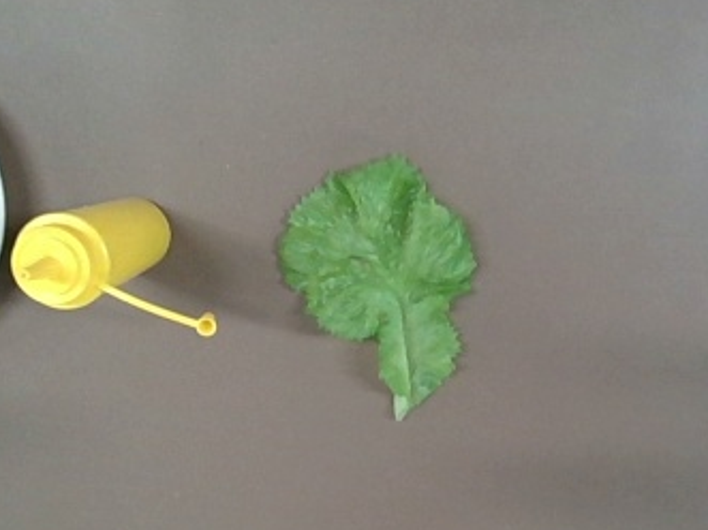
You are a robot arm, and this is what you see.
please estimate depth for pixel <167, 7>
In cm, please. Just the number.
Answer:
52.5
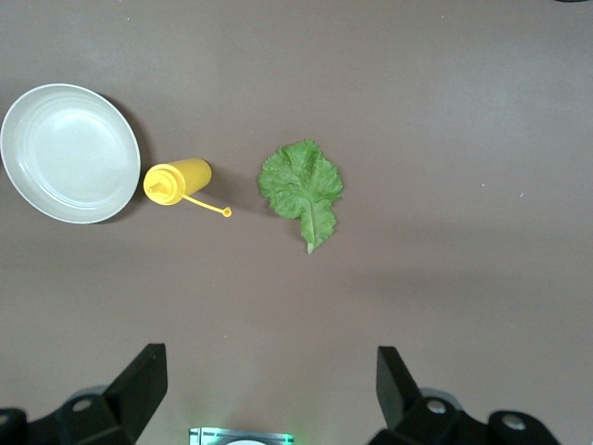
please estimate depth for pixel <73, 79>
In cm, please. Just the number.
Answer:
50.7
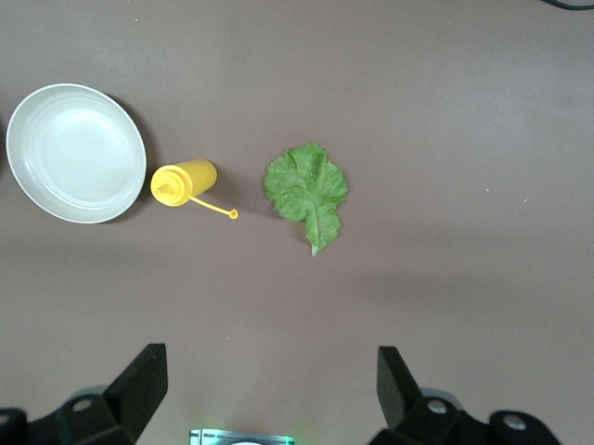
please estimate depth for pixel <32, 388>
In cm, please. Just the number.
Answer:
63.8
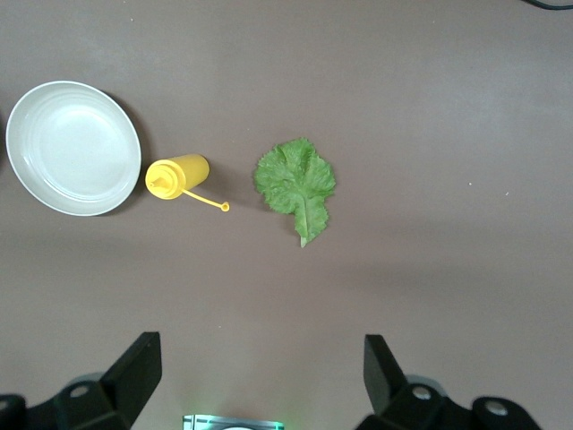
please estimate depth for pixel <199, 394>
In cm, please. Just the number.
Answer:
64.9
